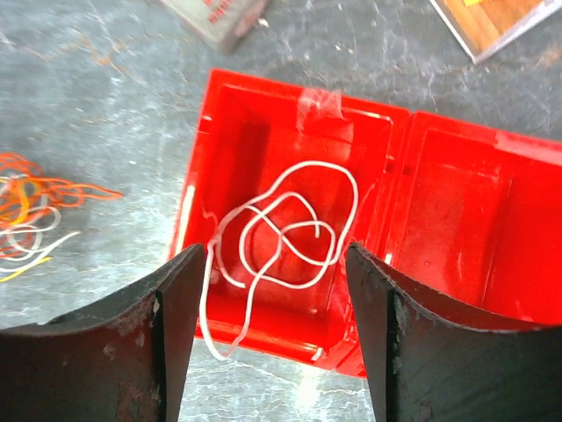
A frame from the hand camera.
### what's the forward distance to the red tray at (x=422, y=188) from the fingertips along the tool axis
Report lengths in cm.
approximately 10.2 cm

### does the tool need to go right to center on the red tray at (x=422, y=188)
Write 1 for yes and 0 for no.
1

